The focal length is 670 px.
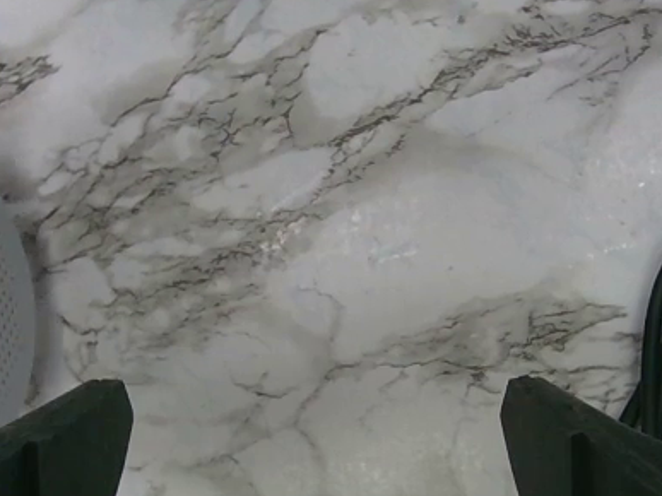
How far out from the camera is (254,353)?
33.2 cm

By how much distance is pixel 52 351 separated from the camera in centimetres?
37.4

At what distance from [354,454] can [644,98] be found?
0.657ft

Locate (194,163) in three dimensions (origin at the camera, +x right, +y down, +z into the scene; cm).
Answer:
(-6.8, -4.2, 34.1)

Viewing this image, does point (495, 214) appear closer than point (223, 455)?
Yes

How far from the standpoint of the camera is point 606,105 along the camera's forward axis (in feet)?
0.91

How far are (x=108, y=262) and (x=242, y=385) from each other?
99 millimetres

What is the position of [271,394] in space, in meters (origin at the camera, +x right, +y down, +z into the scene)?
(-0.030, 0.073, 0.329)

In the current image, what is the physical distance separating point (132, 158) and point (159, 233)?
42 millimetres

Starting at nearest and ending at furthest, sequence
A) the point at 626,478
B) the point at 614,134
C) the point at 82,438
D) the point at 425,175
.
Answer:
the point at 626,478
the point at 82,438
the point at 614,134
the point at 425,175

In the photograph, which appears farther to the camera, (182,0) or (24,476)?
(182,0)

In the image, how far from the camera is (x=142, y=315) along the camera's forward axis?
0.35m

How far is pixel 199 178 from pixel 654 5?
0.705 feet

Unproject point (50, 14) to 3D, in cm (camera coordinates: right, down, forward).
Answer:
(-14.9, -12.4, 36.9)

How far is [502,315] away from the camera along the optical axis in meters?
0.29

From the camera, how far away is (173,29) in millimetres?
344

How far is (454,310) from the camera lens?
11.75 inches

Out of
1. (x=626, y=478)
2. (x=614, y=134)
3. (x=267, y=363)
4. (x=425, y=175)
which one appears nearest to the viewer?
(x=626, y=478)

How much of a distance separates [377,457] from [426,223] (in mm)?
112

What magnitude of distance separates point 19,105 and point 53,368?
0.481ft

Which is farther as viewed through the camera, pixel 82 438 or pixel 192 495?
pixel 192 495

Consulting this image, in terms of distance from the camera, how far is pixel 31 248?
1.239 ft

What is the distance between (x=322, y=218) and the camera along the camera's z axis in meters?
0.32
